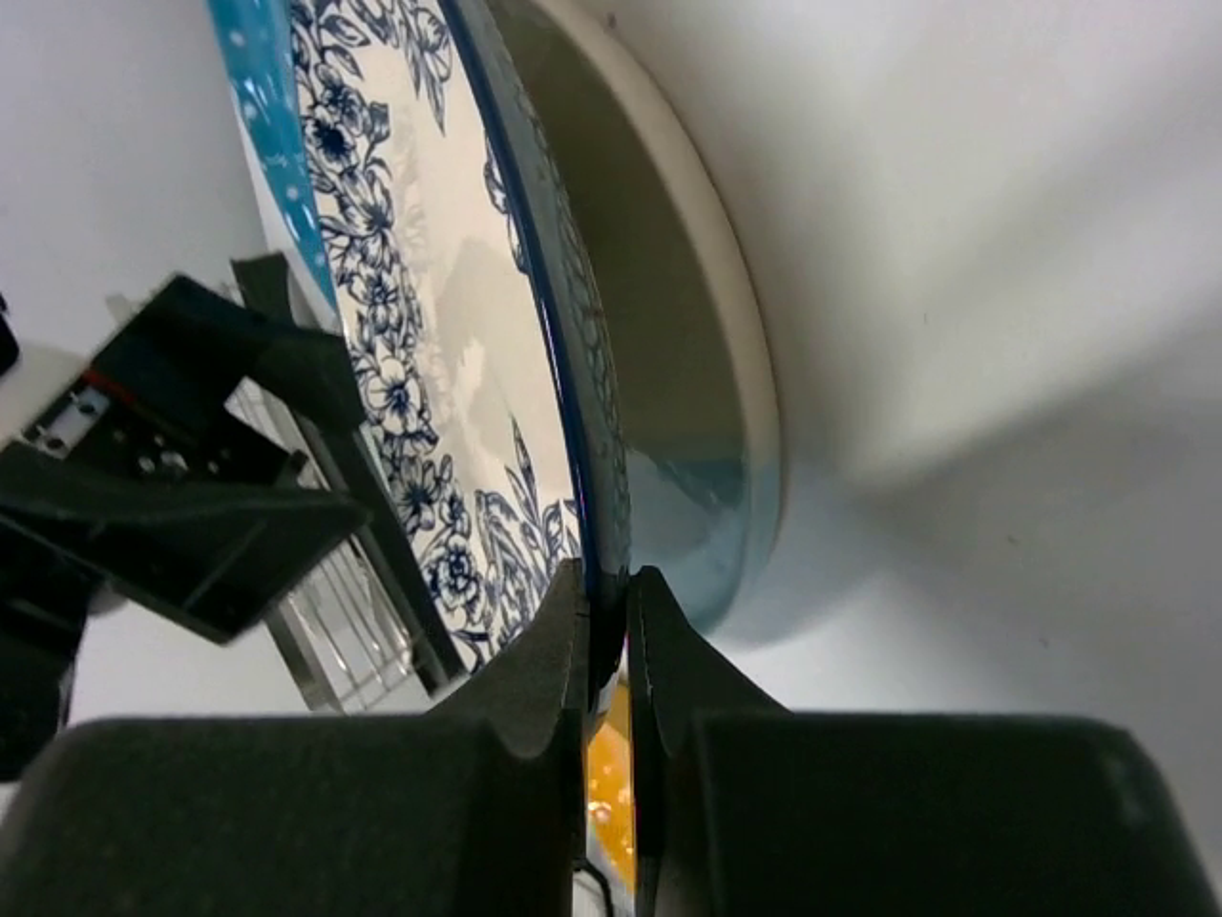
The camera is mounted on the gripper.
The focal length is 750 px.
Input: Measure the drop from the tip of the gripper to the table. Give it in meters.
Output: 0.051
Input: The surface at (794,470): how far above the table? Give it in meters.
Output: 0.000
